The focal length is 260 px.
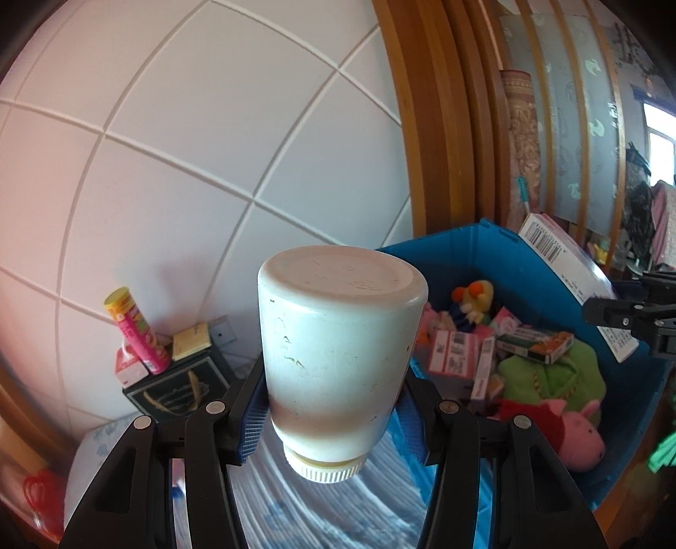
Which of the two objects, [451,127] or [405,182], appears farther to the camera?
[405,182]

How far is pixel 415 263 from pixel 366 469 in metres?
0.454

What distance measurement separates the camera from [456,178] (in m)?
0.661

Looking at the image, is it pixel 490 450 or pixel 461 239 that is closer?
pixel 490 450

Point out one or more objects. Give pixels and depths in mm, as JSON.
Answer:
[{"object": "blue bin", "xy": [456, 254], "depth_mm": 591}, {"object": "white plastic bottle", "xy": [338, 351], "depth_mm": 68}, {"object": "bed", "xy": [296, 507], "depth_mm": 368}]

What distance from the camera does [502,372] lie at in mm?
353

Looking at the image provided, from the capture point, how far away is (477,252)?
596 millimetres

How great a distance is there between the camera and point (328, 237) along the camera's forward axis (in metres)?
0.710

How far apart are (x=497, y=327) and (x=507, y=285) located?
0.128 m

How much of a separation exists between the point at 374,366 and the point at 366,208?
0.710m

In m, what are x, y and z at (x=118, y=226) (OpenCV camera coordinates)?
(-0.490, -0.140, 0.433)

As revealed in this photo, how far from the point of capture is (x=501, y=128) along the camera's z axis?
65.9cm

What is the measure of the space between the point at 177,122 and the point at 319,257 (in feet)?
1.912

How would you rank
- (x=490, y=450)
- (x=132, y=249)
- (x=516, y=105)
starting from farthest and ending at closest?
(x=516, y=105)
(x=132, y=249)
(x=490, y=450)

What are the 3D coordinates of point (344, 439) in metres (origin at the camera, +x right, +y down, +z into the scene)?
(0.004, 0.056, 0.085)

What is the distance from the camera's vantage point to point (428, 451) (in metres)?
0.061

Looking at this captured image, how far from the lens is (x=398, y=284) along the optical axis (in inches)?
2.97

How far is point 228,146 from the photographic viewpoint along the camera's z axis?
492 millimetres
